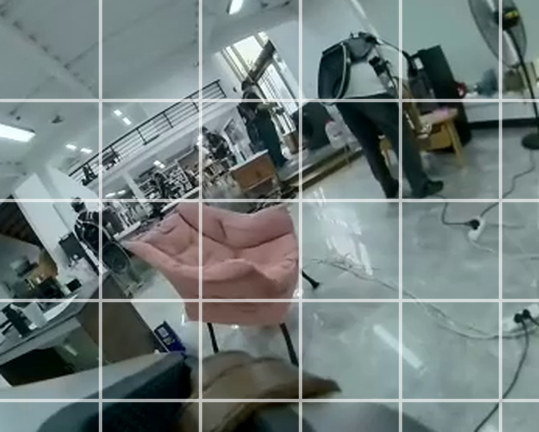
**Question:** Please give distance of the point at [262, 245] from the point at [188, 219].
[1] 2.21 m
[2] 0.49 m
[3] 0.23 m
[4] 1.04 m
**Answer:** [2] 0.49 m

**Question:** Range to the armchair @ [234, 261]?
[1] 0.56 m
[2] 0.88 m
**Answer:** [2] 0.88 m

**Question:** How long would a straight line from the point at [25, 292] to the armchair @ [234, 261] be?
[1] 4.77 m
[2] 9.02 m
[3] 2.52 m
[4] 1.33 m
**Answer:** [1] 4.77 m

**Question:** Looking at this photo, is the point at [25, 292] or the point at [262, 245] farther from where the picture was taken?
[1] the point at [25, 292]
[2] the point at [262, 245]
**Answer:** [1] the point at [25, 292]

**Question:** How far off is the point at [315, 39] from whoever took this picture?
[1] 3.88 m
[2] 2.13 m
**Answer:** [1] 3.88 m

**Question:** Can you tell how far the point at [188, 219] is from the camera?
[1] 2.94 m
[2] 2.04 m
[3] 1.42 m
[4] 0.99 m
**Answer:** [3] 1.42 m

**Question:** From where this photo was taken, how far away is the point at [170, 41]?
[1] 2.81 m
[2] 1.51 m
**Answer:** [1] 2.81 m

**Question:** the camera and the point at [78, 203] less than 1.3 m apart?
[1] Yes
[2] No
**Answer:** [2] No

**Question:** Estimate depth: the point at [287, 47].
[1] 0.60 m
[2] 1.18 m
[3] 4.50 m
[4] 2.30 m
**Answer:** [3] 4.50 m

